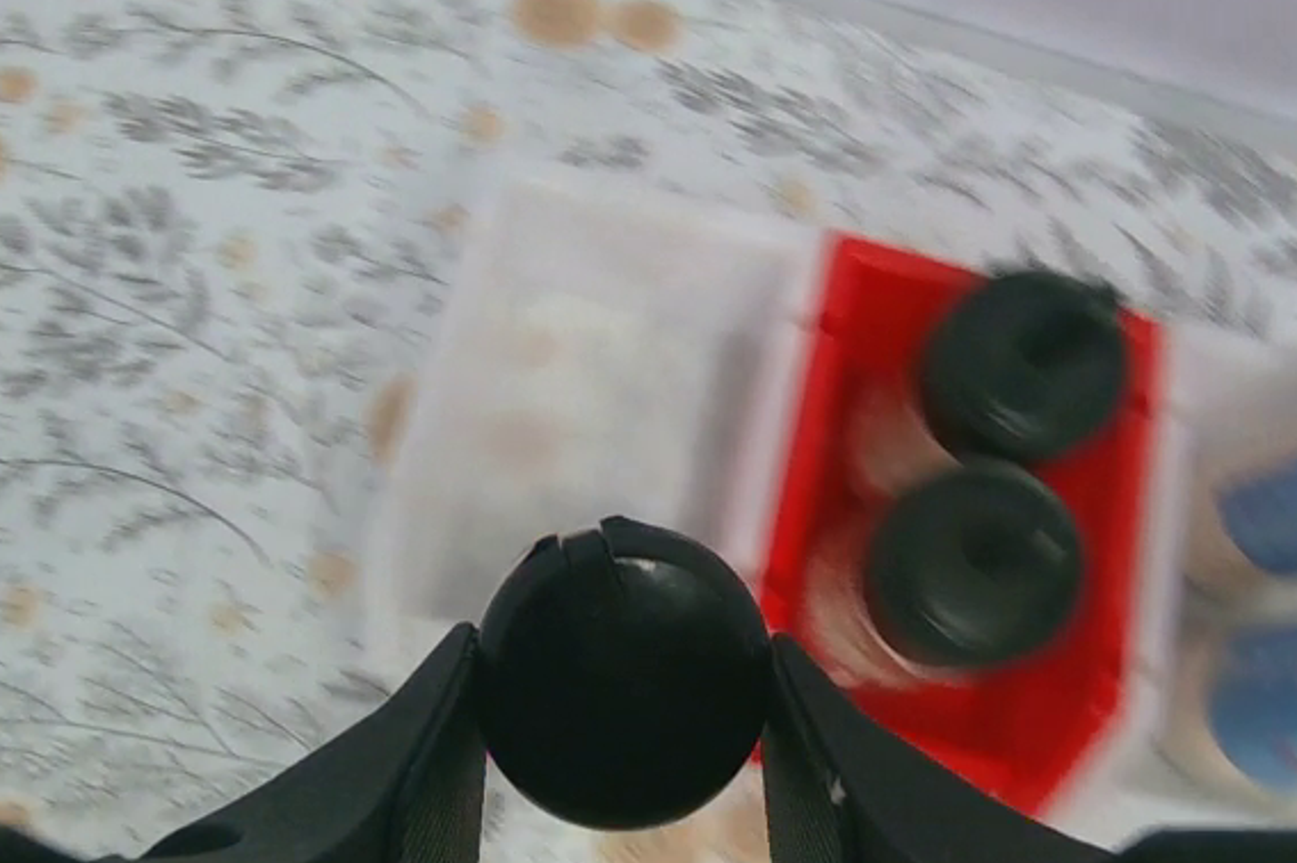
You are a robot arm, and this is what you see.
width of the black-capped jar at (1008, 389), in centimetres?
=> 4.9 centimetres
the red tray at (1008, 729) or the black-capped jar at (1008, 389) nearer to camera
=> the black-capped jar
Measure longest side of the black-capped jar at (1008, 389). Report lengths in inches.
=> 3.2 inches
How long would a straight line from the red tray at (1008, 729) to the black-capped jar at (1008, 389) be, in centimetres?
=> 13.1 centimetres
